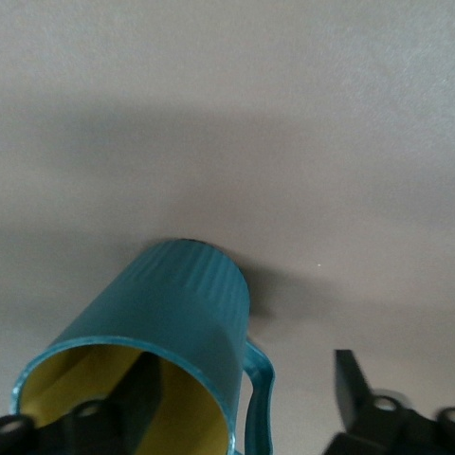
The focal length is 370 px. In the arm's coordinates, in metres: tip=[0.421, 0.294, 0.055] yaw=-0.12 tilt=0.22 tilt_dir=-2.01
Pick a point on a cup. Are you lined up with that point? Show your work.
Cup: at (184, 295)
Spot straight below the gripper: (247, 362)
Offset right in the image ≈ -0.023 m
Offset up in the image ≈ 0.038 m
Image right, in the arm's axes = (cos(yaw), sin(yaw)) = (cos(-0.12), sin(-0.12)) = (0.993, -0.120)
Image up, in the arm's axes = (-sin(yaw), cos(yaw)) = (0.120, 0.993)
Move = offset right × image right + offset up × image up = -0.023 × (0.993, -0.120) + 0.038 × (0.120, 0.993) = (-0.018, 0.040) m
New position = tip + move = (0.421, 0.294) + (-0.018, 0.040) = (0.403, 0.334) m
Distance to move = √((-0.018)² + 0.040²) = 0.044 m
Lined up (within 0.02 m)? 0.044 ≥ 0.02, so no
